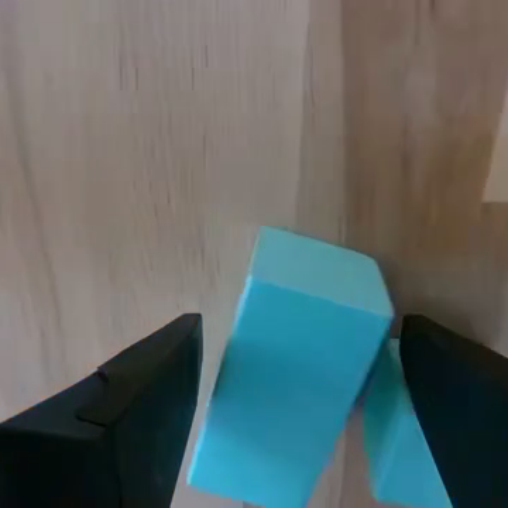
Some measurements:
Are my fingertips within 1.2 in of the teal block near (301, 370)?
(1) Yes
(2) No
(1) Yes
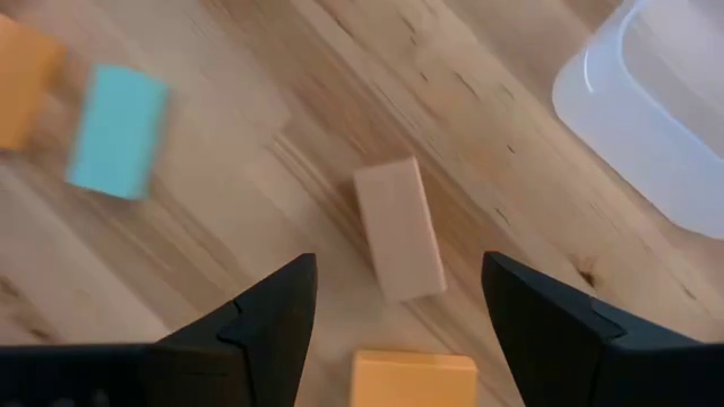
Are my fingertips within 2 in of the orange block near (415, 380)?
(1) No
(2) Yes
(1) No
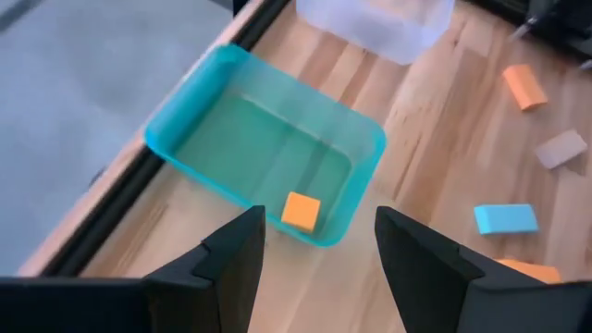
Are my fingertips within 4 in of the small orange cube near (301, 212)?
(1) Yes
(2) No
(2) No
